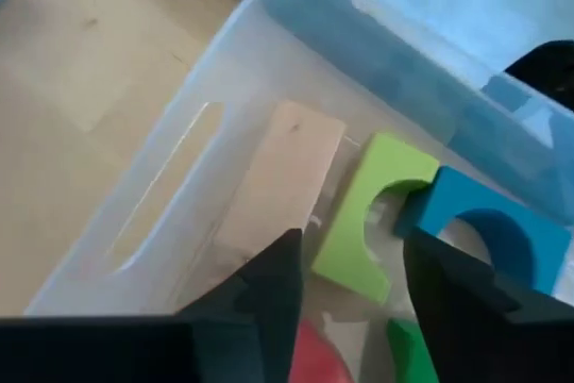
In a frame centered on the light green block at <349, 223> with image x pointing right, is the x coordinate of the blue block at <488, 228> positive or negative? Format: JSON

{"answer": "positive"}

Which is horizontally closer to the image's left edge, the light green block at <349, 223> or the blue block at <488, 228>? Format: JSON

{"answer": "the light green block"}

